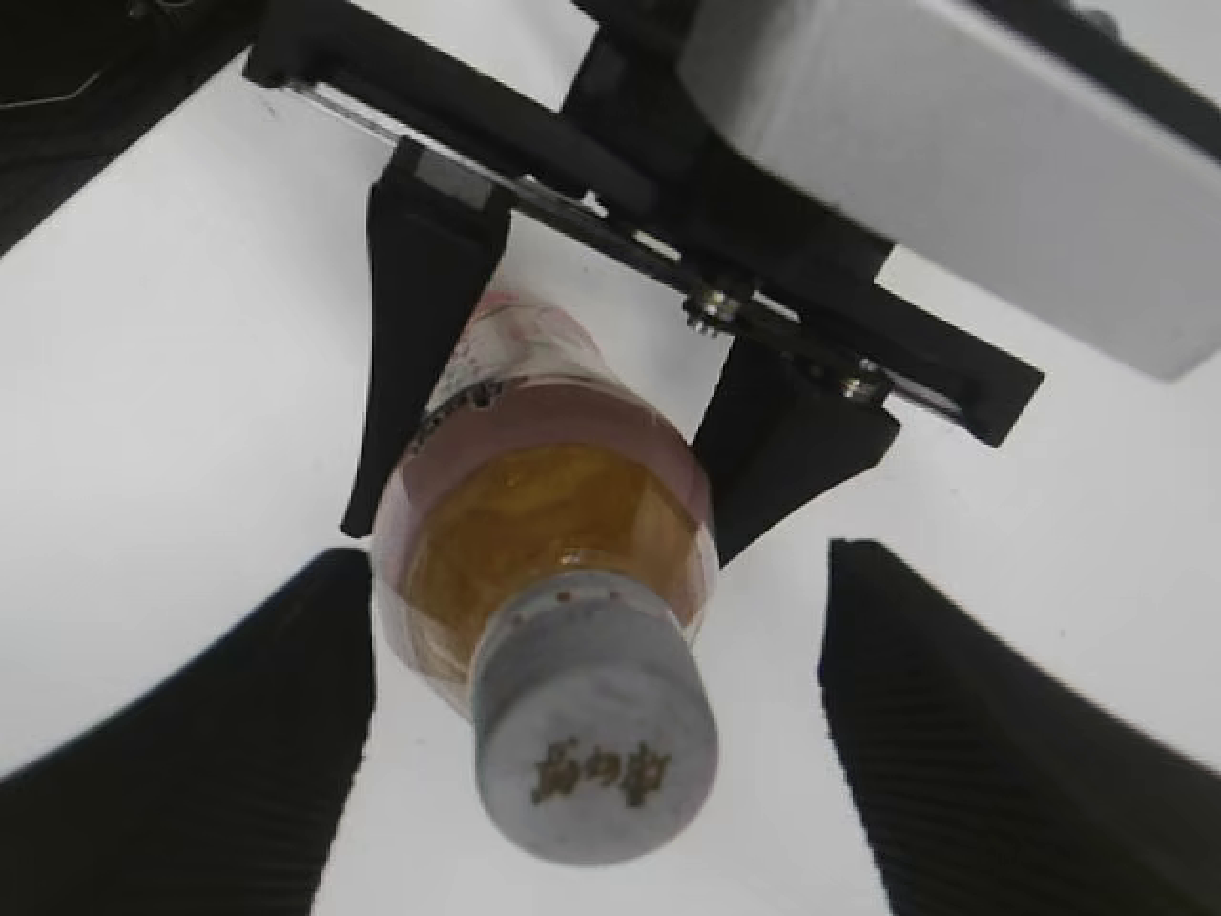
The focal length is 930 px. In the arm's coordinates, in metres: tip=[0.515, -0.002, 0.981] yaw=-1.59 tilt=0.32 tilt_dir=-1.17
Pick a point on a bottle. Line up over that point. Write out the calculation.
Bottle: pixel (544, 554)
Where the gripper would land: (606, 619)
Gap right in the image ≈ -0.006 m
Gap up in the image ≈ 0.005 m
Image right, in the arm's axes = (cos(yaw), sin(yaw)) = (cos(-1.59), sin(-1.59)) = (-0.019, -1.000)
Image up, in the arm's axes = (-sin(yaw), cos(yaw)) = (1.000, -0.019)
Move = gap right × image right + gap up × image up = -0.006 × (-0.019, -1.000) + 0.005 × (1.000, -0.019) = (0.005, 0.006) m
New position = tip + move = (0.515, -0.002) + (0.005, 0.006) = (0.520, 0.004) m
Distance to move = √(0.005² + 0.006²) = 0.008 m
Lined up already (within 0.02 m)? 0.008 < 0.02, so yes
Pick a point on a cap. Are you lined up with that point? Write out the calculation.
Cap: pixel (596, 729)
Where the gripper would land: (606, 619)
Gap right in the image ≈ -0.008 m
Gap up in the image ≈ 0.000 m
Image right, in the arm's axes = (cos(yaw), sin(yaw)) = (cos(-1.59), sin(-1.59)) = (-0.019, -1.000)
Image up, in the arm's axes = (-sin(yaw), cos(yaw)) = (1.000, -0.019)
Move = gap right × image right + gap up × image up = -0.008 × (-0.019, -1.000) + 0.000 × (1.000, -0.019) = (0.000, 0.008) m
New position = tip + move = (0.515, -0.002) + (0.000, 0.008) = (0.515, 0.006) m
Distance to move = √(0.000² + 0.008²) = 0.008 m
Lined up (within 0.02 m)? 0.008 < 0.02, so yes
